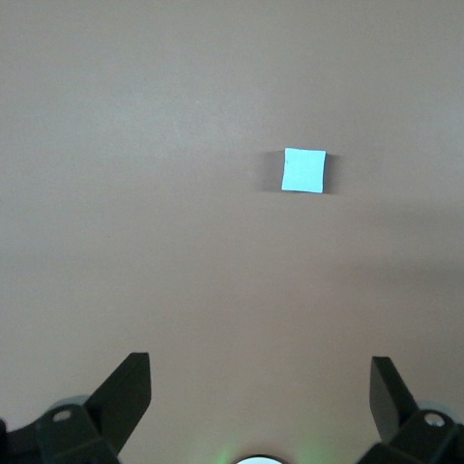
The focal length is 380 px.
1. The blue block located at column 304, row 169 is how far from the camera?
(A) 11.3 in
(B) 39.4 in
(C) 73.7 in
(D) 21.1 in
D
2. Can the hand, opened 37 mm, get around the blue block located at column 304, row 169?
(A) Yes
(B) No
B
